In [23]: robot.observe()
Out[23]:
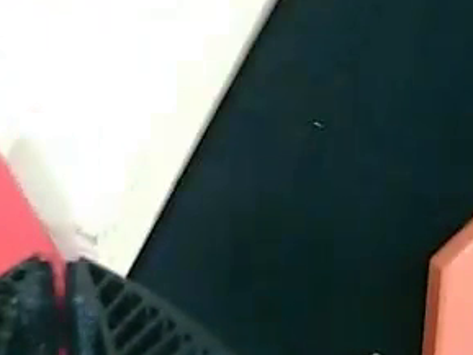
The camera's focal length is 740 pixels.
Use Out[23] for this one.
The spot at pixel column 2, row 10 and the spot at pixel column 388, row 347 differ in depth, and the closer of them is the spot at pixel column 2, row 10.
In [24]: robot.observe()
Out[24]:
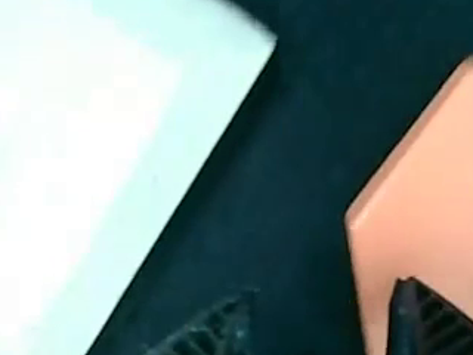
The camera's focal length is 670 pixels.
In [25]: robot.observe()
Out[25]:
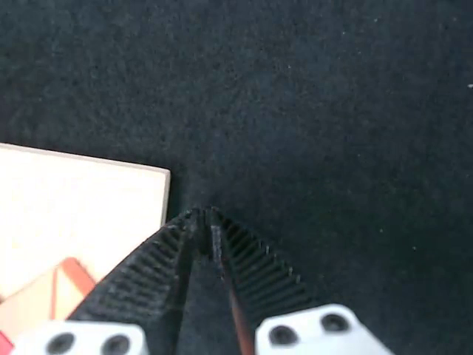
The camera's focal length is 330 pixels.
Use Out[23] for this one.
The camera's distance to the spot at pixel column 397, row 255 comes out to 21.1 cm.
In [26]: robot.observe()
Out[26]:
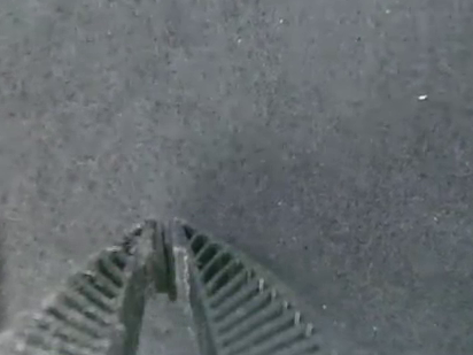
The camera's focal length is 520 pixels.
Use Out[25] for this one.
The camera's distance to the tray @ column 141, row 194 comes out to 12.6 cm.
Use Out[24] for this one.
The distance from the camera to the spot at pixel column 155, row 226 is 12.9 cm.
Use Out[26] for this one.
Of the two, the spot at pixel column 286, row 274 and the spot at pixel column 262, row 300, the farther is the spot at pixel column 286, row 274.
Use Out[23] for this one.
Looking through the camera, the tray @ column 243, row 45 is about 19.4 cm away.
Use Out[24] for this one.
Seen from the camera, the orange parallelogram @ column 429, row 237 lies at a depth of 12.3 cm.
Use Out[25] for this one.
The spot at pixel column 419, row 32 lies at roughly 11.9 cm from the camera.
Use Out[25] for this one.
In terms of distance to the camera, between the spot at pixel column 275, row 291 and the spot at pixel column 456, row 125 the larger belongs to the spot at pixel column 456, row 125.
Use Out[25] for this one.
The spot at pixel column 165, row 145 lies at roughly 12.5 cm from the camera.
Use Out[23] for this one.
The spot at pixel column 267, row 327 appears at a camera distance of 20.5 cm.
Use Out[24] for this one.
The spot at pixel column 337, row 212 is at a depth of 12.8 cm.
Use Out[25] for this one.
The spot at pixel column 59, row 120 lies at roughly 12.4 cm from the camera.
